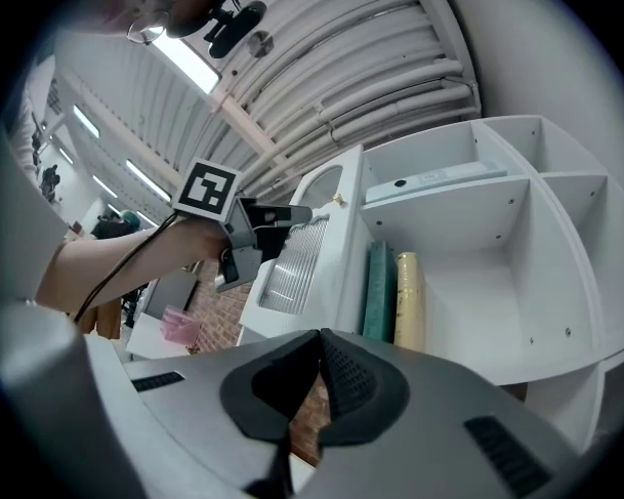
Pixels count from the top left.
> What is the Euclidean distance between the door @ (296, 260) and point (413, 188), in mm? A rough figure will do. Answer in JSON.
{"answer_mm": 333}
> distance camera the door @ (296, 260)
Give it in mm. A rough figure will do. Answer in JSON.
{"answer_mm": 406}
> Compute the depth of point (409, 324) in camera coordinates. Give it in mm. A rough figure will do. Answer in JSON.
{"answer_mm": 248}
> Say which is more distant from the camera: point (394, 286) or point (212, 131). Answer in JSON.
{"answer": "point (212, 131)"}
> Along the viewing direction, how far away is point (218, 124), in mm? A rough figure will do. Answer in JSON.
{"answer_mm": 1495}
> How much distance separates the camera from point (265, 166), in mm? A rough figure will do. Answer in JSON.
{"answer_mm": 1624}
